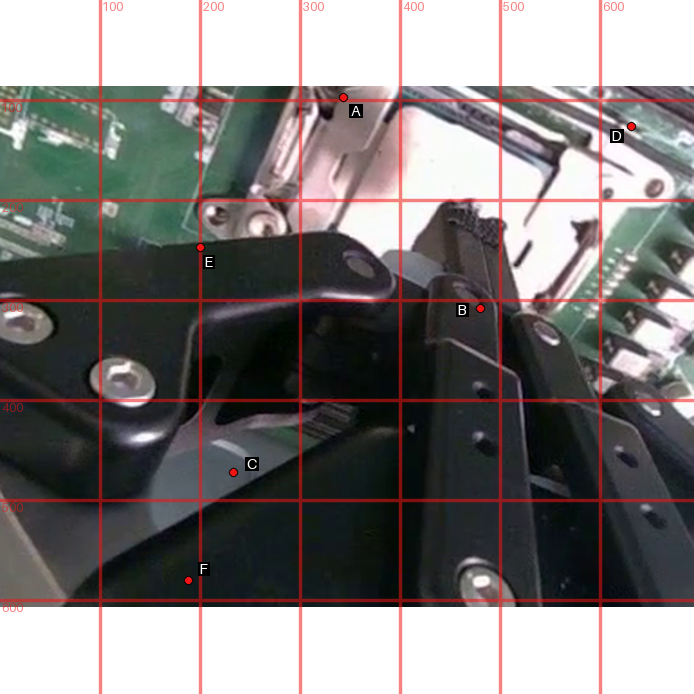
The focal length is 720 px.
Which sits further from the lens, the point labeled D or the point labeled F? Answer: The point labeled D.
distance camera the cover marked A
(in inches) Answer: 6.1 in.
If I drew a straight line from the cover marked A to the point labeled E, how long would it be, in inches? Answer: 2.8 in.
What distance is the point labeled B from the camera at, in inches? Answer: 4.7 in.
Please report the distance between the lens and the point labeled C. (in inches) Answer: 8.3 in.
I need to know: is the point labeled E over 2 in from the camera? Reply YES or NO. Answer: YES.
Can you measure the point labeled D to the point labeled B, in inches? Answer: 3.0 in.
